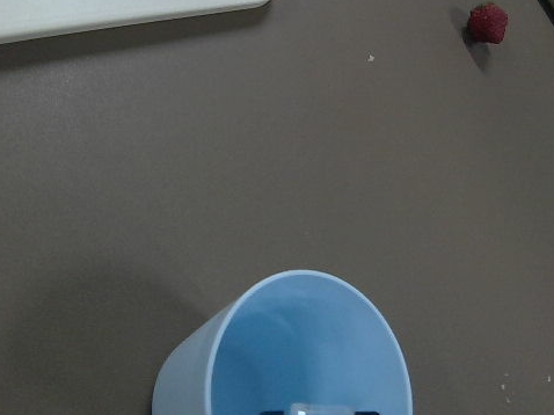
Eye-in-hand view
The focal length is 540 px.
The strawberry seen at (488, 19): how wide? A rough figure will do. 1 in
